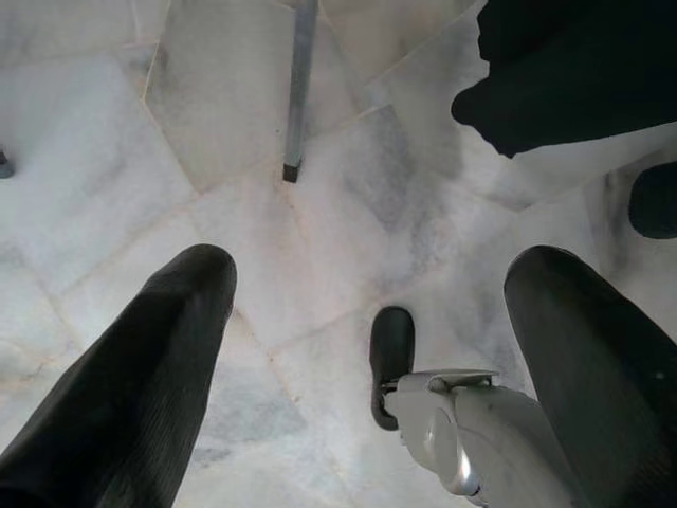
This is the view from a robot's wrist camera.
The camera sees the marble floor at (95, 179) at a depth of 644 mm.
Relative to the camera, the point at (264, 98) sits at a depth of 638 mm.
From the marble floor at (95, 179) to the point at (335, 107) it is 383 mm.
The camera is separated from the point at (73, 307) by 659 mm.
